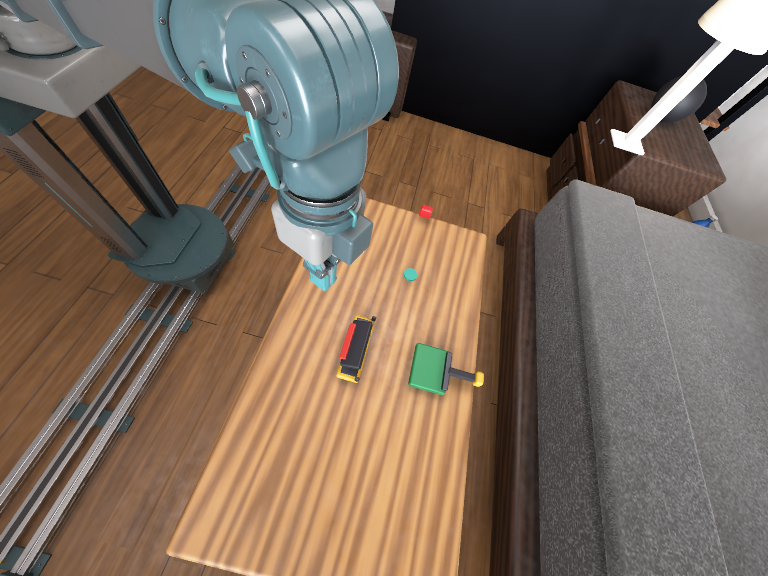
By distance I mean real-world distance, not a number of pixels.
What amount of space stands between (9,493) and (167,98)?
2373 millimetres

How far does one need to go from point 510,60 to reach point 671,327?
78.04 inches

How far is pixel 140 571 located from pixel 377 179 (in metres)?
2.224

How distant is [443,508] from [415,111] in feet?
8.943

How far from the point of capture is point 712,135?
2215 millimetres

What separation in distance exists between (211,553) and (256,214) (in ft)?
5.338

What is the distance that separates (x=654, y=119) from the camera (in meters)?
1.408

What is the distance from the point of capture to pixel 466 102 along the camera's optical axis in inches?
93.89

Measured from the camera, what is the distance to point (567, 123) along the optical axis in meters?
2.343

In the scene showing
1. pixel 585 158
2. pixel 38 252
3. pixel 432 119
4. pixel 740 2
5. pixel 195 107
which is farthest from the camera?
pixel 432 119

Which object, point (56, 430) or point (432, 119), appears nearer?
point (56, 430)

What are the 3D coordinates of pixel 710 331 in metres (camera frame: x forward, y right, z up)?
(1.206, 1.316, -0.175)

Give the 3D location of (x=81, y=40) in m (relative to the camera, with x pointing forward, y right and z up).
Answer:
(0.341, -0.345, 0.282)

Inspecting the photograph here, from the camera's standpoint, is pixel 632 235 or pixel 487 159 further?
pixel 487 159

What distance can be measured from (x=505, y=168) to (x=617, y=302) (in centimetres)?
166.5

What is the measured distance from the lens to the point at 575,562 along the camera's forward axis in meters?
0.850

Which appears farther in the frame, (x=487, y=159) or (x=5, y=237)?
(x=487, y=159)

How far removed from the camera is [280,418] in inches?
28.31

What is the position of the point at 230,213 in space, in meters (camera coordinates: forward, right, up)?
(1.762, -0.904, 0.439)

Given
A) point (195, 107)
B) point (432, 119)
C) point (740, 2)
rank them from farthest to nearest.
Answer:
point (432, 119), point (195, 107), point (740, 2)

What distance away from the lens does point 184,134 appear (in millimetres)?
2022

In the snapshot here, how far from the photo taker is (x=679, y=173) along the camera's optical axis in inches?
61.58

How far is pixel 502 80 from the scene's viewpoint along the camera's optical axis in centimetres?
220.1
